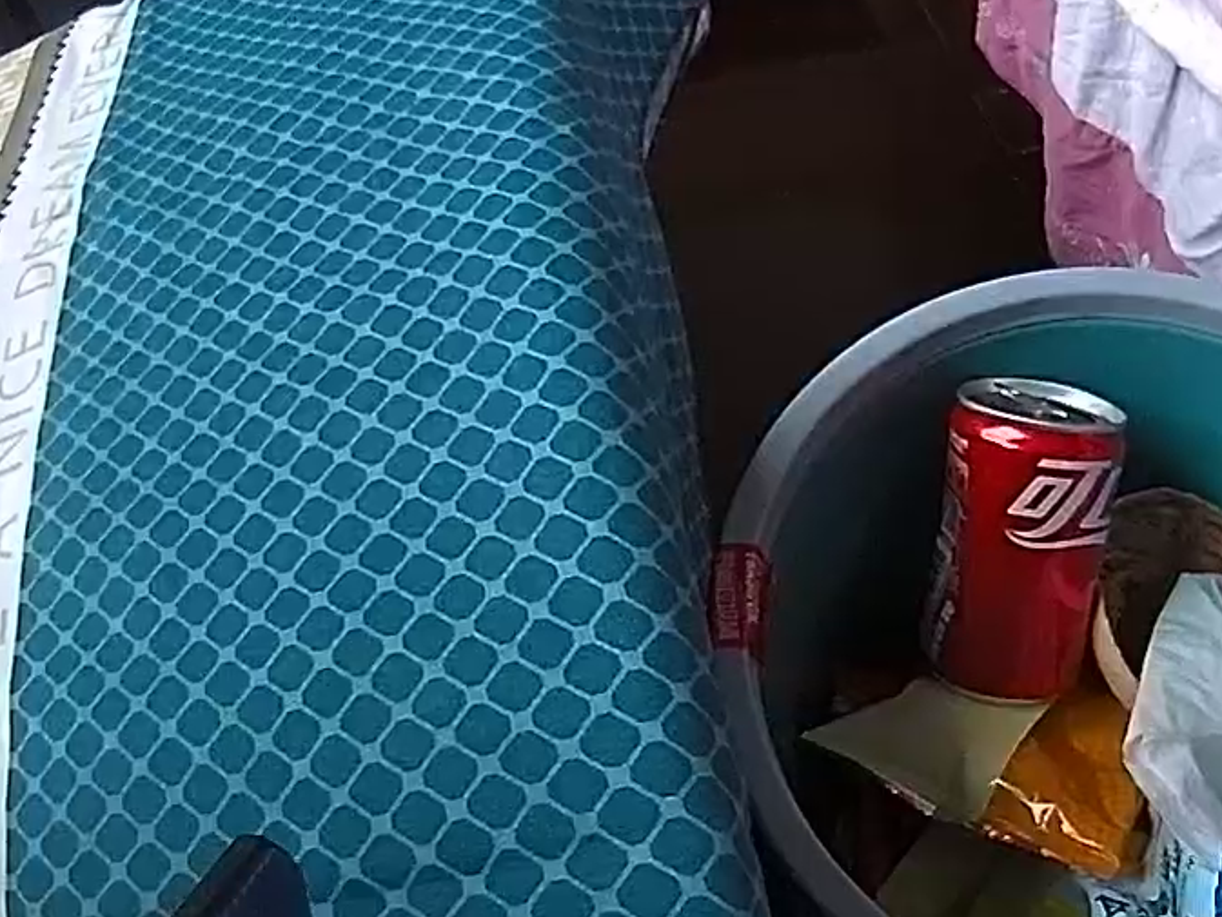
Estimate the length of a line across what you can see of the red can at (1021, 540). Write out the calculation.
Physical size ≈ 5.1 cm
Opposite edges: (939, 525), (1100, 555)
Size in pixels = √((1100 - 939)² + (555 - 525)²) = 164 px
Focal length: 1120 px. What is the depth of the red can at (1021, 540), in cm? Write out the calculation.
Distance = focal length · physical size / size in pixels = 1120 · 5.1 / 164 = 34.8 cm
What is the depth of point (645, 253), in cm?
32.9
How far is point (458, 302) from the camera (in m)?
0.29
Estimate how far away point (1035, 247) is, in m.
1.00
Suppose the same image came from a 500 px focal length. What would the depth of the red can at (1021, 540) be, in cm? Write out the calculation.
Distance = focal length · physical size / size in pixels = 500 · 5.1 / 164 = 15.5 cm
